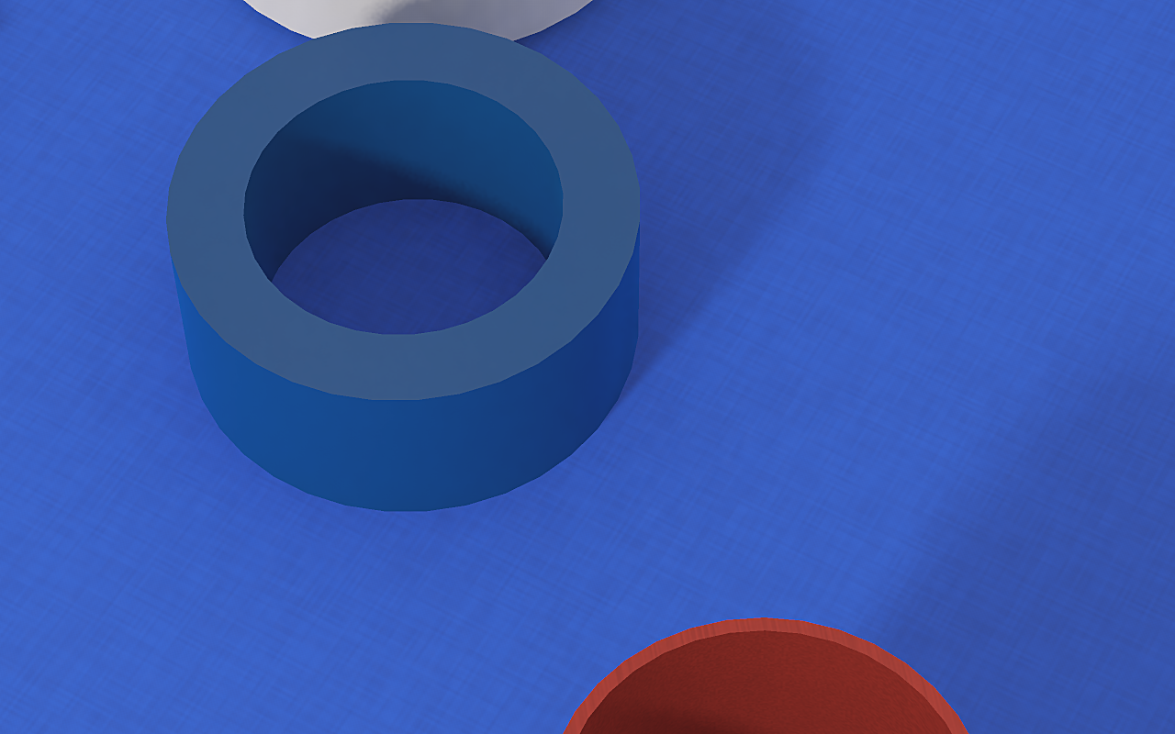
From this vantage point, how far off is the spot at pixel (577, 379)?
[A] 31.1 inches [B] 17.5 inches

A

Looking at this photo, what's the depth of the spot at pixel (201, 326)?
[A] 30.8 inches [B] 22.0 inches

A

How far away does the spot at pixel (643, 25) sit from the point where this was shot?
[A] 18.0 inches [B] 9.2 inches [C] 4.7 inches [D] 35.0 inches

D

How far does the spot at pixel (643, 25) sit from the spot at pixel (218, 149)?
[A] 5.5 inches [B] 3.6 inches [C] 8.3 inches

A

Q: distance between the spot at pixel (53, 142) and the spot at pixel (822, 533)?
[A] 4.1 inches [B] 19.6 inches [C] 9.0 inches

C

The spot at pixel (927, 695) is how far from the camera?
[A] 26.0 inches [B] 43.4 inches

A

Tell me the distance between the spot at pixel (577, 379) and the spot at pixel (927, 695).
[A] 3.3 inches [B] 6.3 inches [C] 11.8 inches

B

